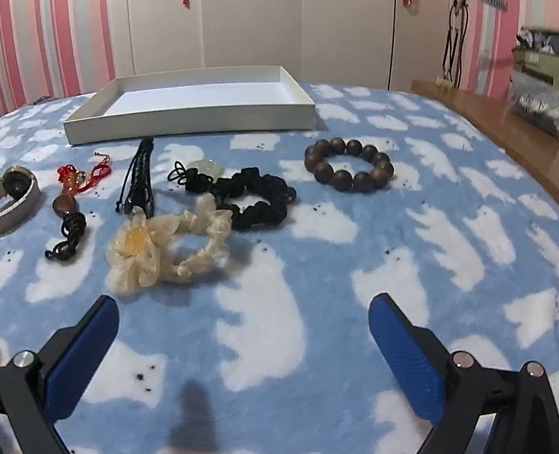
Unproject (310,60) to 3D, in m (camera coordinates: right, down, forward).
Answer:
(0.146, -0.683, 1.120)

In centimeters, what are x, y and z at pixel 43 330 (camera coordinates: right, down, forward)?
(-14.0, 6.7, 13.6)

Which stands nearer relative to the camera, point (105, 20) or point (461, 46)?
point (461, 46)

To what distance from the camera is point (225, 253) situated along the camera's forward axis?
0.605 ft

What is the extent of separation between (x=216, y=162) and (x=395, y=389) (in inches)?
9.90

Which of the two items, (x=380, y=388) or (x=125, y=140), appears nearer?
(x=380, y=388)

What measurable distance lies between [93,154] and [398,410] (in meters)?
0.381

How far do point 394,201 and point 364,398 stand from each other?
0.590ft

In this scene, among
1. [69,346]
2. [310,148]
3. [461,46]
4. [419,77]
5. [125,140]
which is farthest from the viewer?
[419,77]

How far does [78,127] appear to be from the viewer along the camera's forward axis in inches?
12.18

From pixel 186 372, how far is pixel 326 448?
0.079 metres

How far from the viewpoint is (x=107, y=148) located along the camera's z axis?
12.52 inches

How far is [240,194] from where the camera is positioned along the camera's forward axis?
25.5 cm

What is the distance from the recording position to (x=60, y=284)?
16.5 centimetres

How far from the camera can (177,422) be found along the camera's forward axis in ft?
0.378

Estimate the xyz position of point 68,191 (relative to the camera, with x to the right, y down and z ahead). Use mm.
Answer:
(-203, -33, 242)

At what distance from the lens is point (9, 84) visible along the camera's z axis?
4.566 feet

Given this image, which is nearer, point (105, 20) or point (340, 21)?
point (340, 21)

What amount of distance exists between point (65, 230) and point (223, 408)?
18.4cm

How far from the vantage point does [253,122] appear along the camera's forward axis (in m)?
0.354

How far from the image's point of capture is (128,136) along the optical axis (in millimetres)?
334

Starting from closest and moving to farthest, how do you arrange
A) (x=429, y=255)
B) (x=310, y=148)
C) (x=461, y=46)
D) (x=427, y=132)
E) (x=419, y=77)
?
(x=429, y=255) < (x=310, y=148) < (x=427, y=132) < (x=461, y=46) < (x=419, y=77)

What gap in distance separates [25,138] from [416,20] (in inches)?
55.85
